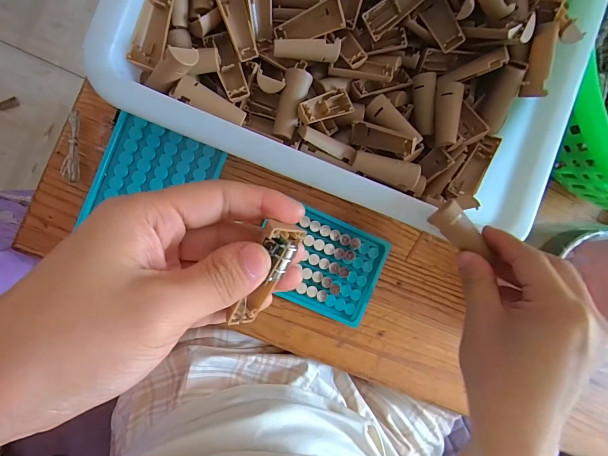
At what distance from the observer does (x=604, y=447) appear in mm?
431

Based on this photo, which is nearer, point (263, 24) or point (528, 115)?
point (263, 24)

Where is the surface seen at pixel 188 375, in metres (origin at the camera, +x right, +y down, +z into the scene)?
(-0.116, 0.147, 0.333)

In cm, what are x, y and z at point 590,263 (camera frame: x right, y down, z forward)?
(29.5, 3.7, 39.1)

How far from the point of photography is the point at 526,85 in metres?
0.281

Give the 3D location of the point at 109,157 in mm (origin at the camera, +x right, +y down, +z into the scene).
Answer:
(-166, -60, 278)

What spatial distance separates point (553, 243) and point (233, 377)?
33.2 cm

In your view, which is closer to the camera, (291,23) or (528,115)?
(291,23)

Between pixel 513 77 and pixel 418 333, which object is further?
pixel 418 333

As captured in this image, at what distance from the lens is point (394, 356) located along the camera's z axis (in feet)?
1.246

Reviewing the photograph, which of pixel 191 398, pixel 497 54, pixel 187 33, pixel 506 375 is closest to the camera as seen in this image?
pixel 506 375

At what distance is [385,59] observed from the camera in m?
0.281

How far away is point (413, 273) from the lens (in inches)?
15.11

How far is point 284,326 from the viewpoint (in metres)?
0.351

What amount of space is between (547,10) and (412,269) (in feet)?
0.785

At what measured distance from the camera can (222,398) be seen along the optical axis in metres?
0.327

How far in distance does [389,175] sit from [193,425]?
0.277 metres

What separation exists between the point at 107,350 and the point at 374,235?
0.305m

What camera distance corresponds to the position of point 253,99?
0.261 metres

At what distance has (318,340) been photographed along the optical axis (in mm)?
361

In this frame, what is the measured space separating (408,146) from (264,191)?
0.163 meters

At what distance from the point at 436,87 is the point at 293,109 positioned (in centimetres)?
12.2

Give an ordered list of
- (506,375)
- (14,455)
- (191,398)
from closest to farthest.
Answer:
(506,375) < (191,398) < (14,455)
